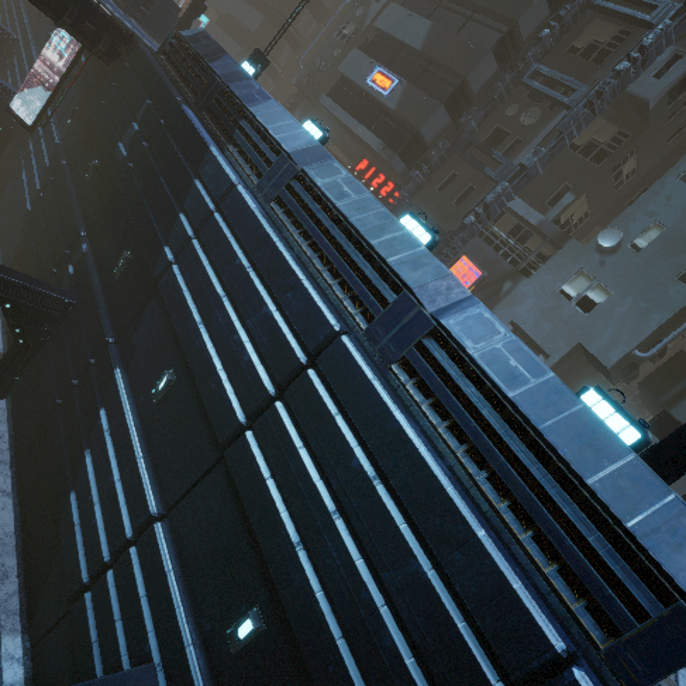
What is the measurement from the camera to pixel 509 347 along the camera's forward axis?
7.48m

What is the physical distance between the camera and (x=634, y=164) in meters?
22.1

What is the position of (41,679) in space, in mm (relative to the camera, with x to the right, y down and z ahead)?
(-7415, 8320, 10791)

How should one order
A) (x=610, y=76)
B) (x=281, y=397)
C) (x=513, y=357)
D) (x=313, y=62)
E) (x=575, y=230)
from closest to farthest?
(x=513, y=357)
(x=281, y=397)
(x=610, y=76)
(x=575, y=230)
(x=313, y=62)

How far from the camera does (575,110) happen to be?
1889cm

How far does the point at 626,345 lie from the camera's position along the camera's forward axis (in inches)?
664

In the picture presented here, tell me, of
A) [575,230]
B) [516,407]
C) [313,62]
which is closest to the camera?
[516,407]

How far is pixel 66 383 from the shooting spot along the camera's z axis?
1423cm

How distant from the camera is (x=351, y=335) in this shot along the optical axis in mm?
8864

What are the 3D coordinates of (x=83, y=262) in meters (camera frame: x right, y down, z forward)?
(-8.98, -2.73, 16.21)

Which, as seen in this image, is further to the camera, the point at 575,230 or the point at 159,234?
the point at 575,230

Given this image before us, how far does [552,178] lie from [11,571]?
26398 millimetres

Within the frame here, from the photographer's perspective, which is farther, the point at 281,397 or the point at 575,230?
the point at 575,230

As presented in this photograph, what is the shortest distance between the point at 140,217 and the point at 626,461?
47.8ft

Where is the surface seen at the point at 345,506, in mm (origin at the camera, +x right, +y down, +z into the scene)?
(57, 2704, 7244)

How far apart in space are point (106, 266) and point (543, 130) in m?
20.1

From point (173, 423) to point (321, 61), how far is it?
94.3ft

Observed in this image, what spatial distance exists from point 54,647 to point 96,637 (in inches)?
82.6

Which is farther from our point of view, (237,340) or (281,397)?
(237,340)

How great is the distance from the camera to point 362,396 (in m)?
7.75

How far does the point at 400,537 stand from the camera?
6544 mm

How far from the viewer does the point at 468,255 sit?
72.5ft

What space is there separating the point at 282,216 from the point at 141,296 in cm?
531
